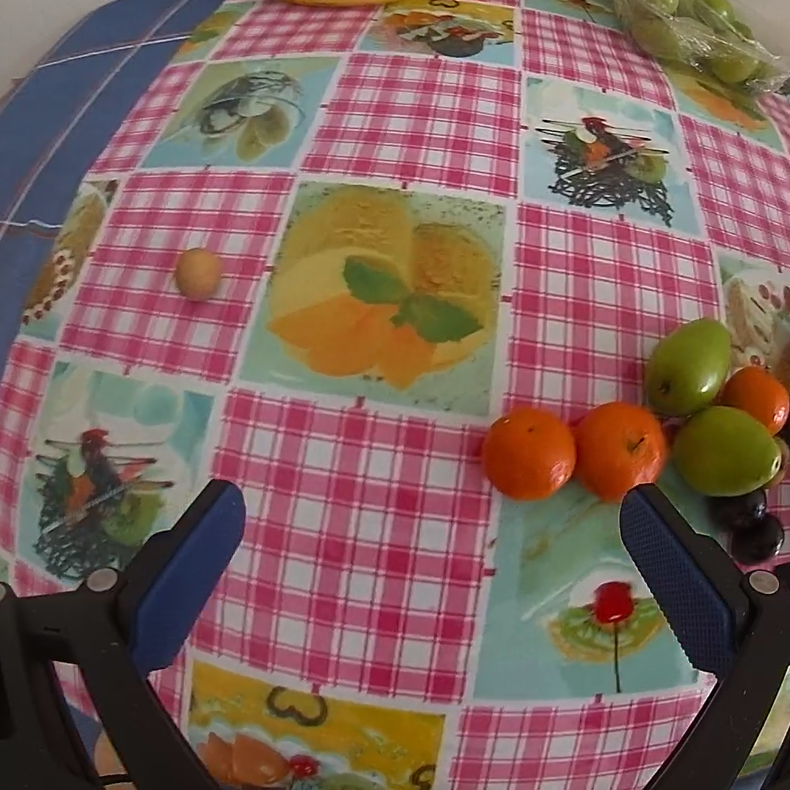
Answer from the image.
Numbering the items starting from the image's left edge, which gets number 1, the green fruit at column 725, row 452 or the orange at column 529, row 449? Answer: The orange
Does a push to the left in the image carry the orange at column 529, row 449 toward or away from the green fruit at column 725, row 452? Answer: Away from
